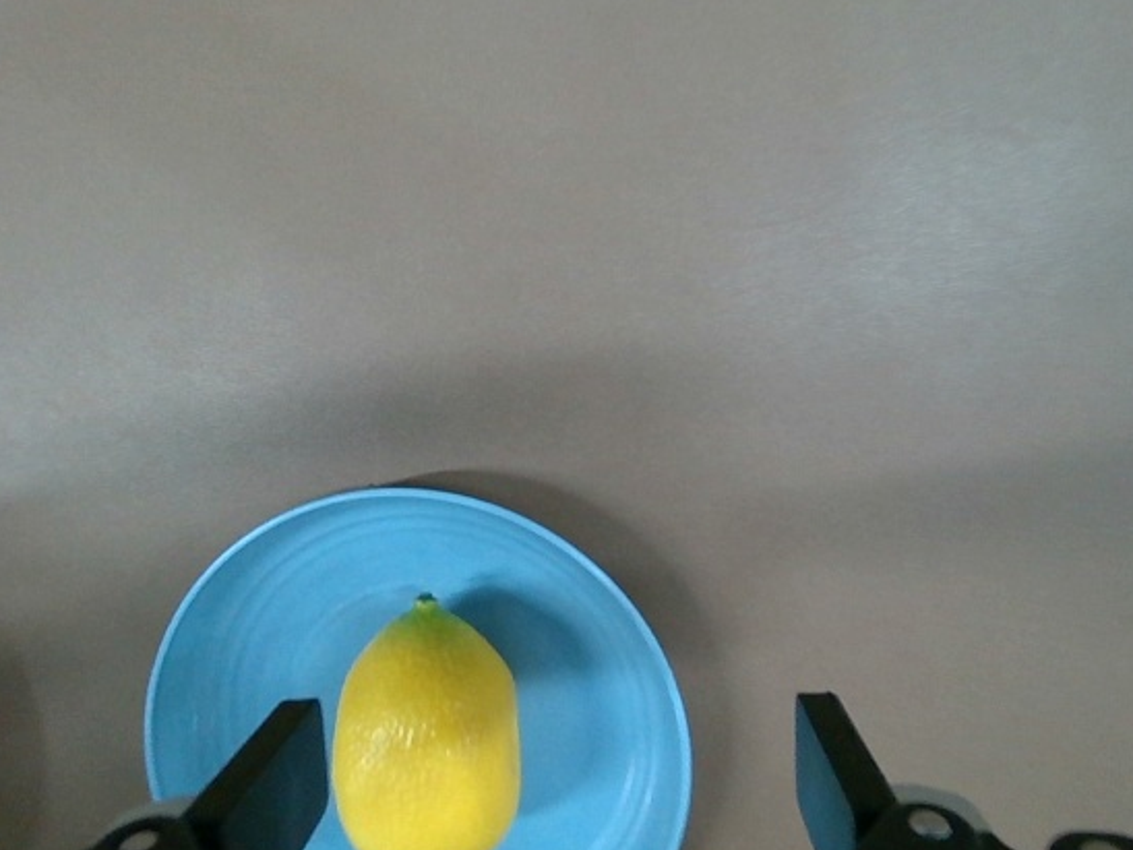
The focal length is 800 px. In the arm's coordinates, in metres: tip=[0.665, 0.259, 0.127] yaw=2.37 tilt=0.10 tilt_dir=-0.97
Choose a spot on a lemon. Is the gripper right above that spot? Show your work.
Lemon: pixel (424, 764)
Going straight down, the gripper lands at: (616, 543)
Gap right in the image ≈ -0.053 m
Gap up in the image ≈ -0.053 m
Image right, in the arm's axes = (cos(yaw), sin(yaw)) = (cos(2.37), sin(2.37)) = (-0.717, 0.697)
Image up, in the arm's axes = (-sin(yaw), cos(yaw)) = (-0.697, -0.717)
Move = gap right × image right + gap up × image up = -0.053 × (-0.717, 0.697) + (-0.053) × (-0.697, -0.717) = (0.075, 0.001) m
Goal = tip + move = (0.665, 0.259) + (0.075, 0.001) = (0.740, 0.260) m
Distance to move = √(0.075² + 0.001²) = 0.075 m
Lined up (within 0.02 m)? 0.075 ≥ 0.02, so no
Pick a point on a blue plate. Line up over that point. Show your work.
Blue plate: pixel (271, 627)
Going straight down, the gripper lands at: (616, 543)
Gap right in the image ≈ -0.127 m
Gap up in the image ≈ -0.030 m
Image right, in the arm's axes = (cos(yaw), sin(yaw)) = (cos(2.37), sin(2.37)) = (-0.717, 0.697)
Image up, in the arm's axes = (-sin(yaw), cos(yaw)) = (-0.697, -0.717)
Move = gap right × image right + gap up × image up = -0.127 × (-0.717, 0.697) + (-0.030) × (-0.697, -0.717) = (0.112, -0.067) m
Goal = tip + move = (0.665, 0.259) + (0.112, -0.067) = (0.777, 0.192) m
Distance to move = √(0.112² + (-0.067)²) = 0.131 m
Lined up to begin with (within 0.02 m)? 0.131 ≥ 0.02, so no
